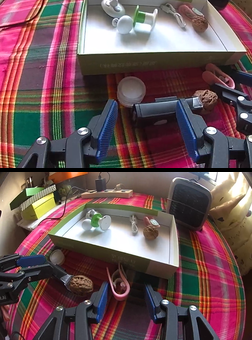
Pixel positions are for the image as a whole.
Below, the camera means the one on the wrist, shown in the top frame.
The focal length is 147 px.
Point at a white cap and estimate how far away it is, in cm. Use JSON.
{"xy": [131, 91], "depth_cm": 13.5}
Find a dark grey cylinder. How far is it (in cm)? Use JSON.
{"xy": [158, 110], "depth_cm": 12.2}
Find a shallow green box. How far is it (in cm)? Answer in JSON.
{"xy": [158, 62], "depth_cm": 15.9}
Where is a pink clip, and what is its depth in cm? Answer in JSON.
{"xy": [217, 77], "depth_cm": 18.1}
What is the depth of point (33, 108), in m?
0.114
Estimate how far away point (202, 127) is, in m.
0.080
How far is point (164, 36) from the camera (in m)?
0.218
